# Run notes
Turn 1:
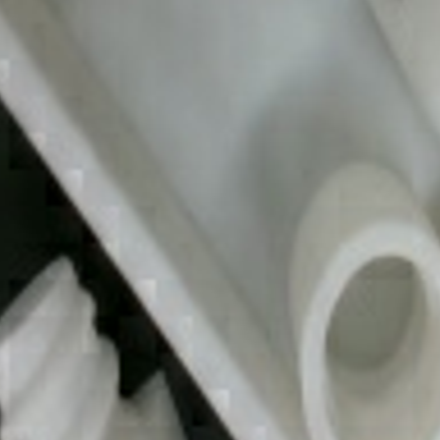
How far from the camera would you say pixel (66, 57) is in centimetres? 14.7
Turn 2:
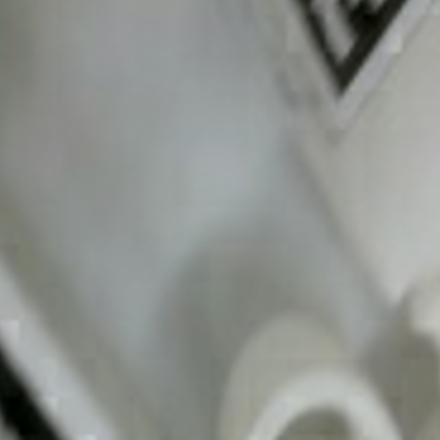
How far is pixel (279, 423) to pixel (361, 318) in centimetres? 3.5
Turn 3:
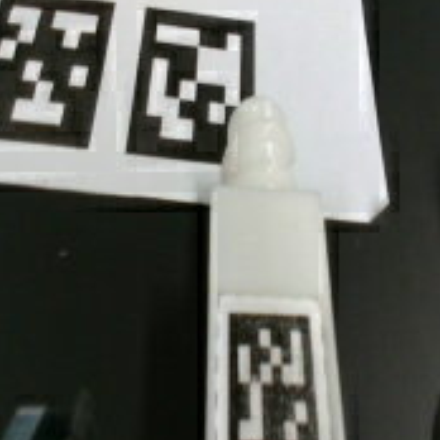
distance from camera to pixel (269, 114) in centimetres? 12.1
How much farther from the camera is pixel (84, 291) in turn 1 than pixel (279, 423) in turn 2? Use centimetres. 3.2
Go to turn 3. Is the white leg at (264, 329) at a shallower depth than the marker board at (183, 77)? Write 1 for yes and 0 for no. 1
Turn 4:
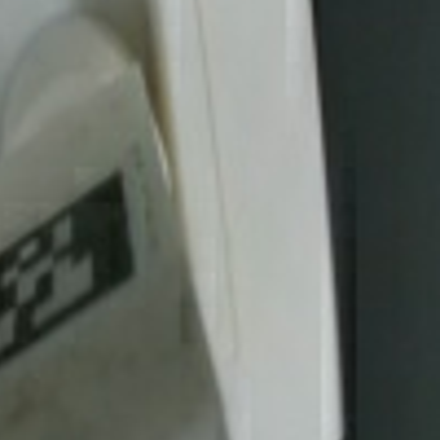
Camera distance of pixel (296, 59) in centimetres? 13.5
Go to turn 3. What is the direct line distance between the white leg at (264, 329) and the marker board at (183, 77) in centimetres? 8.7
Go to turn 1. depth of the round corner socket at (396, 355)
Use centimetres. 15.9
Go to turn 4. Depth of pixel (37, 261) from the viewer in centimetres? 9.2
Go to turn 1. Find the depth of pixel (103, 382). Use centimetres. 14.9
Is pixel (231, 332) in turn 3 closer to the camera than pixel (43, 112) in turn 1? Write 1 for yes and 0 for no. 1
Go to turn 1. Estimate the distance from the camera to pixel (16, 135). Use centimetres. 16.1
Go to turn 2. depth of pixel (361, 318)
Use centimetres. 16.3
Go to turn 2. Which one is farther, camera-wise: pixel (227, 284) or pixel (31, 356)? pixel (227, 284)
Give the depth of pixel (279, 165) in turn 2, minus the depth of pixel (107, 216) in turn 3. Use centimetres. 2.1
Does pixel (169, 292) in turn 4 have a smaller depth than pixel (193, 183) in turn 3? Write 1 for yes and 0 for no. 1
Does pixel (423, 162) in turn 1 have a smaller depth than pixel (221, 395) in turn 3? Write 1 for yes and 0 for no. 0
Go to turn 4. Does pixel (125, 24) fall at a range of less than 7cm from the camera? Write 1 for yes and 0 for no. 0
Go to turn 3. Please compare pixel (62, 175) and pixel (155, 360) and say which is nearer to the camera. pixel (155, 360)
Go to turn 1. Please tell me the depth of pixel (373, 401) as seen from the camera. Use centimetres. 15.4
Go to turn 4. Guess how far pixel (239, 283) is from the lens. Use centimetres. 14.3
